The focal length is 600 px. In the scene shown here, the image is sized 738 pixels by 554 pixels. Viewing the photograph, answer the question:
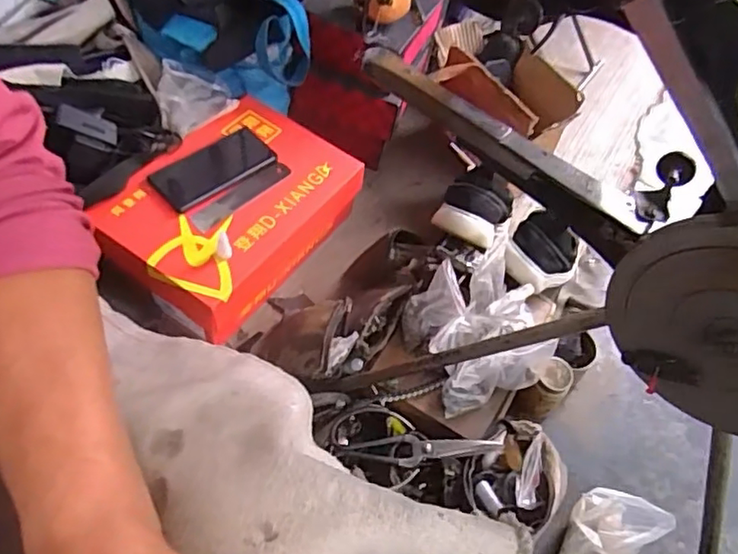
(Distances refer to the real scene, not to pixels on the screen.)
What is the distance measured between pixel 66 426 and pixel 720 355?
0.377m

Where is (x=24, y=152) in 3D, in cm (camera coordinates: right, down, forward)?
(-17.0, -6.2, 30.2)

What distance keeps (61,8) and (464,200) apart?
0.615 meters

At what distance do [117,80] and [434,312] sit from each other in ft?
1.721

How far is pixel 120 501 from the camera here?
0.811ft

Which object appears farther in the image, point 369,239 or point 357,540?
point 369,239

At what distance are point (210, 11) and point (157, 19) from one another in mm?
73

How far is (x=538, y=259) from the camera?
29.70 inches

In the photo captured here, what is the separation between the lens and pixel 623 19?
323 mm

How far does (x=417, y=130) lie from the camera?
1.030m

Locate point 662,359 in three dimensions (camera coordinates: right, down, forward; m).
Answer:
(0.207, 0.058, 0.417)

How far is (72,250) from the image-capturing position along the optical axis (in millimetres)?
303

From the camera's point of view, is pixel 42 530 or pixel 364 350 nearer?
pixel 42 530

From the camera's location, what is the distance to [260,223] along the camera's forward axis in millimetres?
754

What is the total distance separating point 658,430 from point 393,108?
57.2cm

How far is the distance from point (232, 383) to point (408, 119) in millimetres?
761

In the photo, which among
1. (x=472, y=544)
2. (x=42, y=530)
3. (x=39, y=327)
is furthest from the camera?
(x=472, y=544)

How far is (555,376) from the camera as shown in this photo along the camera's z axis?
2.364ft

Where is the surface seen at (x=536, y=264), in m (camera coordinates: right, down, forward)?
(0.214, -0.017, 0.758)

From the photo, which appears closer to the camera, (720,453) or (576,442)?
(720,453)

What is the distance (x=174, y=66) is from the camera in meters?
0.823

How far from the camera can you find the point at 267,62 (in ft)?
2.738

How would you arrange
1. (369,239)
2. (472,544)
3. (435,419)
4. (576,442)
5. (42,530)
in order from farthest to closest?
(369,239)
(576,442)
(435,419)
(472,544)
(42,530)
